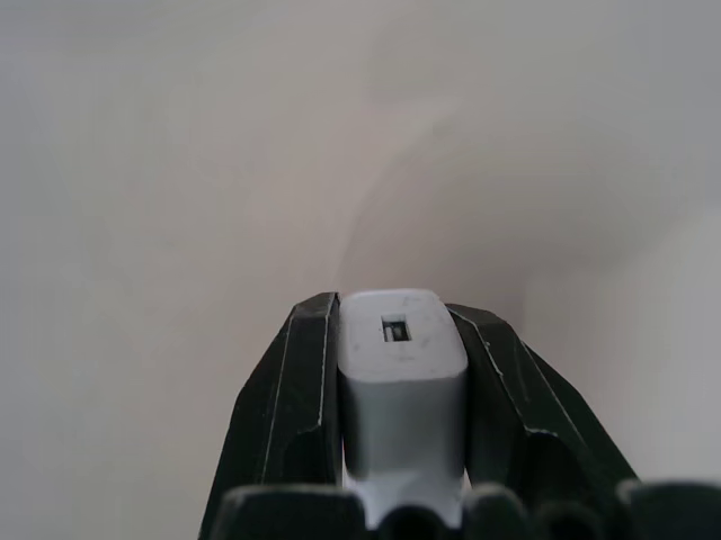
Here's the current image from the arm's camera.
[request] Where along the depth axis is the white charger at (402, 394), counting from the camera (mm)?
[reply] Close to 71 mm.
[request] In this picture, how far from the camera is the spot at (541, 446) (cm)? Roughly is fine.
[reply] Looks like 6 cm.
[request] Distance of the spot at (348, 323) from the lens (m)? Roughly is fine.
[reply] Its depth is about 0.08 m.
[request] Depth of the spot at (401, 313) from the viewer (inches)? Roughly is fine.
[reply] I'd estimate 3 in.
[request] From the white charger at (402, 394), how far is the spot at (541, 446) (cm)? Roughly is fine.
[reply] Just about 2 cm.
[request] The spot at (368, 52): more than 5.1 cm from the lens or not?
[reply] Yes.
